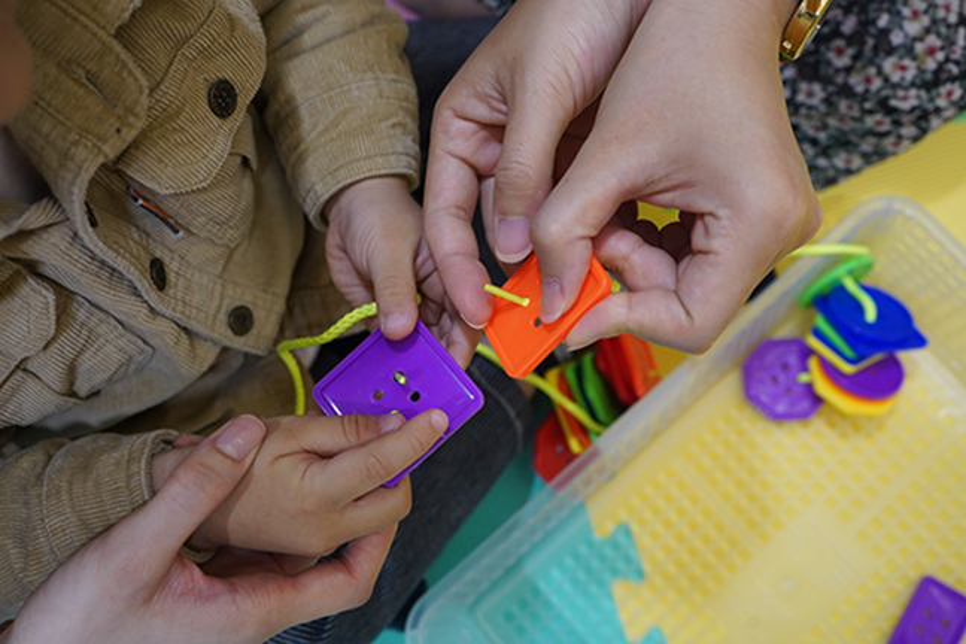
Operator: Measure the width of the stack of colorful button located at (835, 351) from the image. Answer in a sentence.
Robot: I'd estimate 2.2 in.
Operator: What's the actual width across the plastic toy piece located at (400, 383)? Tell me briefly.
Robot: Something like 1.7 in.
Operator: How far does the stack of colorful button located at (835, 351) lie from the point of view of this shot? Tell me briefly.
Robot: About 13.8 in.
